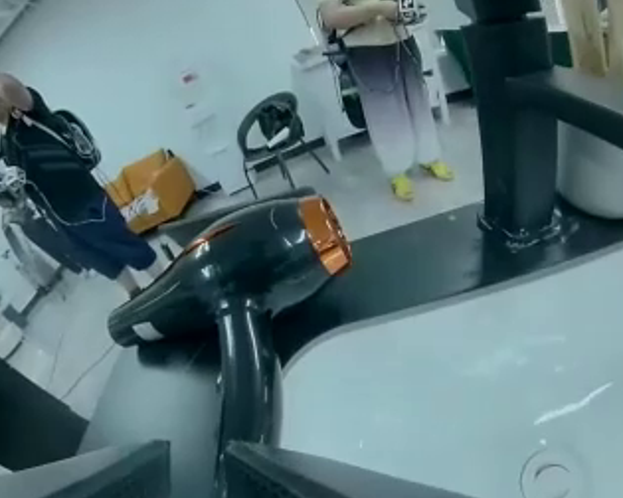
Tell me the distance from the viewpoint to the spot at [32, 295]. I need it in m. 2.63
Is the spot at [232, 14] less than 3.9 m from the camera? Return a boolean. True
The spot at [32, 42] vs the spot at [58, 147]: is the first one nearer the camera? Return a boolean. False
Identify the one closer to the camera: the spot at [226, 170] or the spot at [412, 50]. spot at [412, 50]
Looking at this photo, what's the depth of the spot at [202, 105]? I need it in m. 2.32
